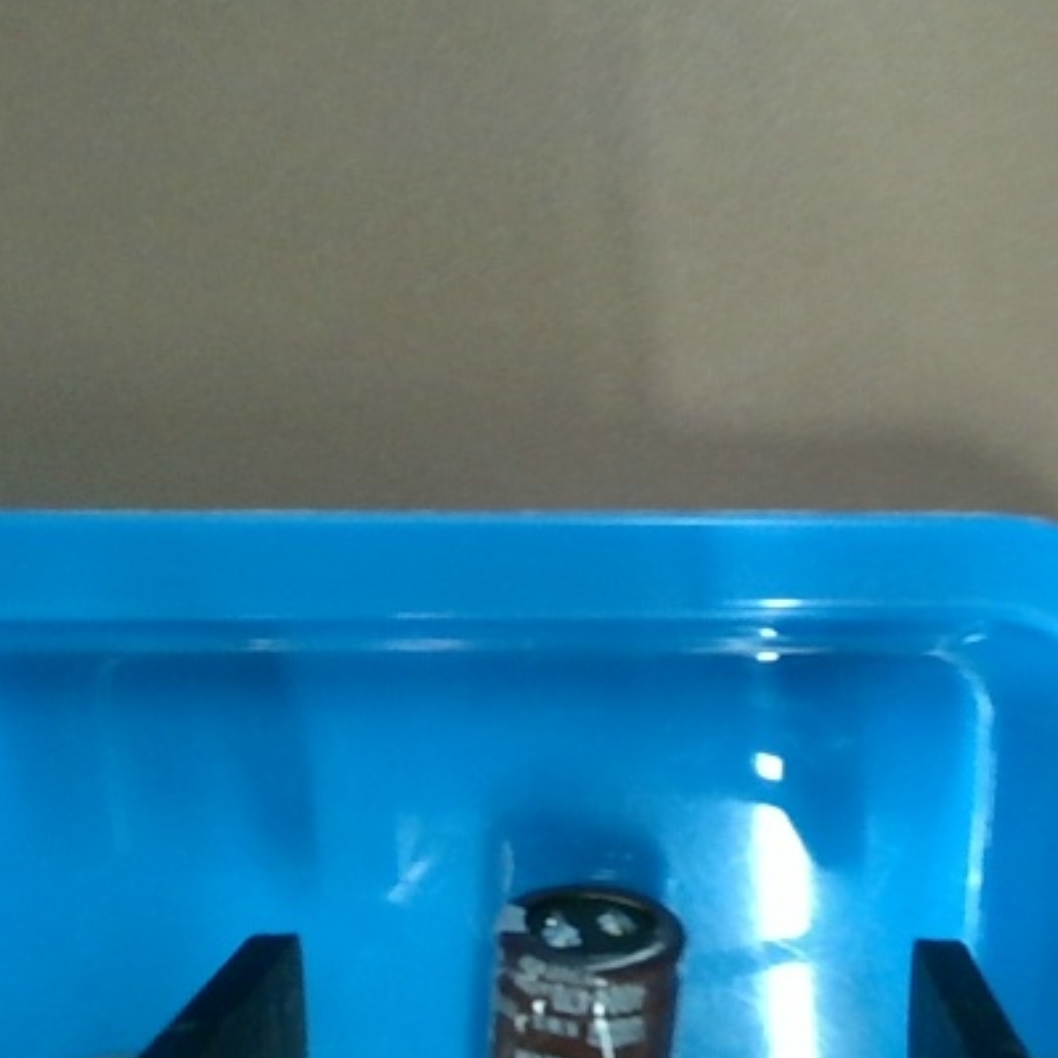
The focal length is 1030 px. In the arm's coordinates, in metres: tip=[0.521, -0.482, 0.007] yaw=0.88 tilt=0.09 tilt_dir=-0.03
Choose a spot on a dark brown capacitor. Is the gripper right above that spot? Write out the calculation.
Dark brown capacitor: pixel (584, 1054)
Going straight down, the gripper lands at: (606, 999)
Offset right in the picture: about -0.004 m
Offset up in the picture: about 0.000 m
Picture right, in the arm's axes = (cos(yaw), sin(yaw)) = (cos(0.88), sin(0.88)) = (0.637, 0.771)
Picture up, in the arm's axes = (-sin(yaw), cos(yaw)) = (-0.771, 0.637)
Move = offset right * picture right + offset up * picture up = -0.004 * (0.637, 0.771) + 0.000 * (-0.771, 0.637) = (-0.003, -0.003) m
New position = tip + move = (0.521, -0.482) + (-0.003, -0.003) = (0.518, -0.485) m
Length of the move = sqrt((-0.003)^2 + (-0.003)^2) = 0.004 m
Lined up (within 0.02 m)? 0.004 < 0.02, so yes
